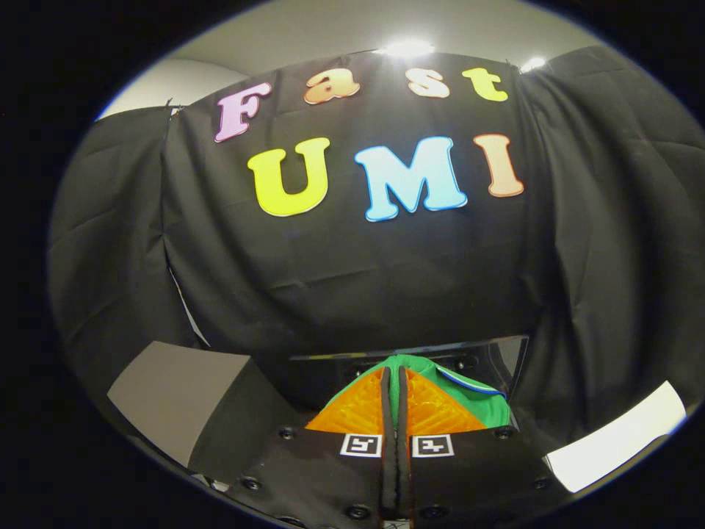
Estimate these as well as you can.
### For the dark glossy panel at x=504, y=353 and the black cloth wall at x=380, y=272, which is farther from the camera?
The black cloth wall.

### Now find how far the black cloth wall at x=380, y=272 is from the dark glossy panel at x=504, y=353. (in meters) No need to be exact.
Roughly 0.61 m.

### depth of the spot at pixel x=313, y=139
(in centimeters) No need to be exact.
79 cm or so.

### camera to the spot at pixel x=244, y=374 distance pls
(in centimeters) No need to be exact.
33 cm from the camera.

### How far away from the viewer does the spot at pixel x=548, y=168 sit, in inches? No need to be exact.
The camera is 26 in from the spot at pixel x=548, y=168.

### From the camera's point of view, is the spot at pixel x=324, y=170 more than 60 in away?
nope

